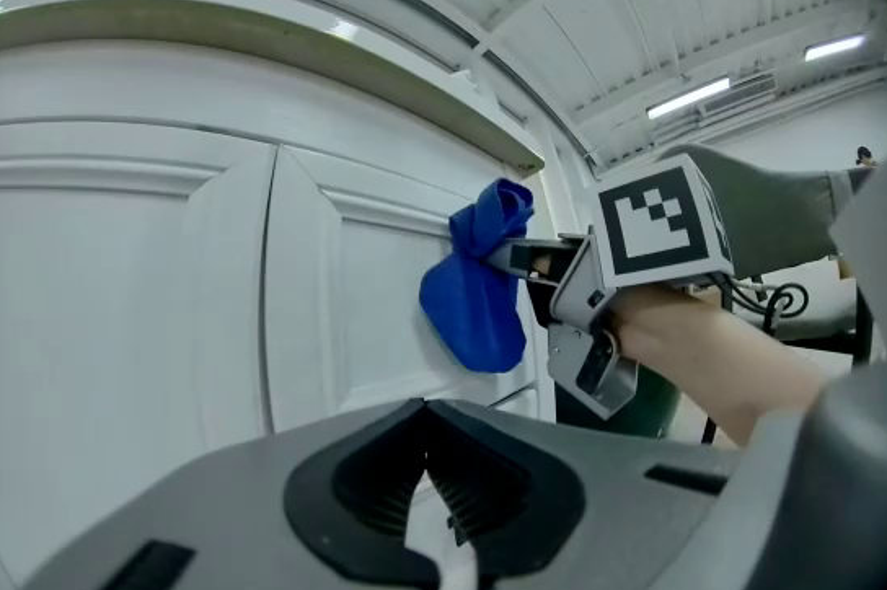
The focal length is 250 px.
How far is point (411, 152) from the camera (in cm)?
22.5
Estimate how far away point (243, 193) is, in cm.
13.0
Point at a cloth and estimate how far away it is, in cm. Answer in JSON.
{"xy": [476, 308], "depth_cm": 20.9}
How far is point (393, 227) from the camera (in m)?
0.20
